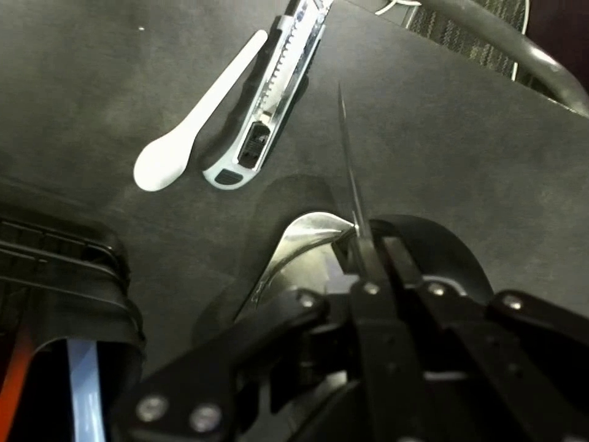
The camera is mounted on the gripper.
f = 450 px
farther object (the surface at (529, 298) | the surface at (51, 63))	The surface at (51, 63)
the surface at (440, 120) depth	38.7cm
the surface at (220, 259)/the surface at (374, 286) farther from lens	The surface at (220, 259)
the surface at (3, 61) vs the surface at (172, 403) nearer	The surface at (172, 403)
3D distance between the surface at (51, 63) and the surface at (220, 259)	19.5cm
